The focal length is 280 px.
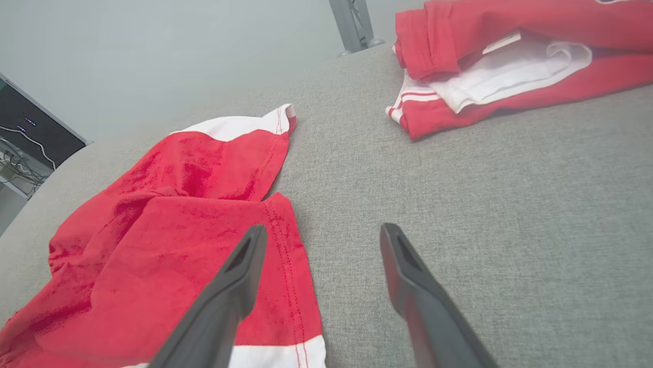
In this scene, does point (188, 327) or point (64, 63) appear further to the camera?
point (64, 63)

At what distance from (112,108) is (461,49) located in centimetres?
98.2

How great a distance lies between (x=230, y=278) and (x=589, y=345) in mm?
158

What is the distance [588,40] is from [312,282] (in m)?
0.248

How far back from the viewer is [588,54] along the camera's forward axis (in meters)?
0.200

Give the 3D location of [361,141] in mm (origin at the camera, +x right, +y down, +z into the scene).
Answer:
(29, -36, 246)

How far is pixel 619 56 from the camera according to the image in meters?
0.193

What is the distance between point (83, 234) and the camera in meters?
0.245

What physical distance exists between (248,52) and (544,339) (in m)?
0.731

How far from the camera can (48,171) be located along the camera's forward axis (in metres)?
1.352

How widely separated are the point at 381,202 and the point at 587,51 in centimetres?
17.9

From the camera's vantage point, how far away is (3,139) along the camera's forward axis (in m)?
1.162

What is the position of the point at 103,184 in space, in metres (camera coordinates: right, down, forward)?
(-0.317, 0.000, 0.389)

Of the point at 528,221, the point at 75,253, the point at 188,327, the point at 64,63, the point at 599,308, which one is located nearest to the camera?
the point at 188,327

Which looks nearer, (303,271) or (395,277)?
(395,277)

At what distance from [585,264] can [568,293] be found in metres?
0.018

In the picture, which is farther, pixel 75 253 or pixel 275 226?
pixel 75 253

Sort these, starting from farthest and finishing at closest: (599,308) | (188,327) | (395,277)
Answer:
(599,308) > (395,277) > (188,327)

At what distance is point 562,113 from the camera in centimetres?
19.7

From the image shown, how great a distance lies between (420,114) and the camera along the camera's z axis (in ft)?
0.726

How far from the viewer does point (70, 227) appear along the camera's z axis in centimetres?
25.8

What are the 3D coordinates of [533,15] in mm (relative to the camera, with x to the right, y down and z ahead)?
(142, -115, 200)

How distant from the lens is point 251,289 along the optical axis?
82 millimetres
